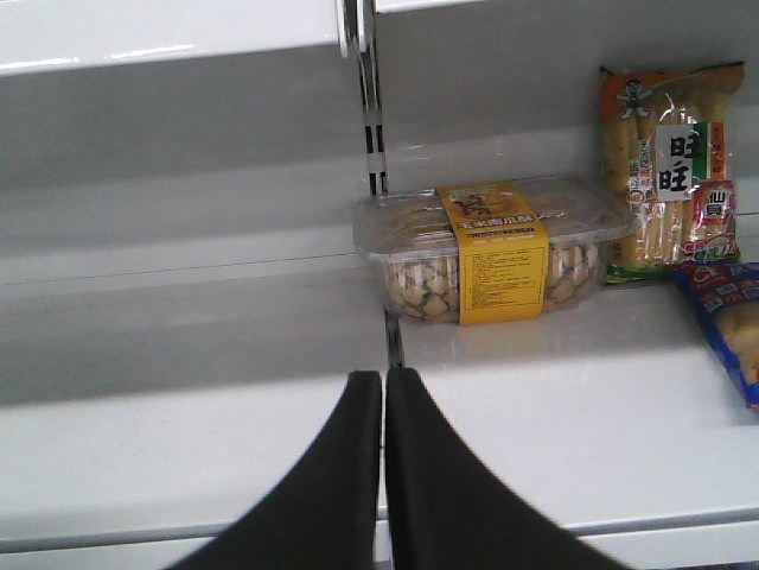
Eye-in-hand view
Would the yellow label seen at (x=502, y=236) go between two walls 0.04m apart?
Answer: No
How far are the blue snack bag seen at (x=720, y=290) and the yellow label seen at (x=502, y=236) from each other?
Answer: Between the blue snack bag seen at (x=720, y=290) and the yellow label seen at (x=502, y=236), the distance is 0.19m.
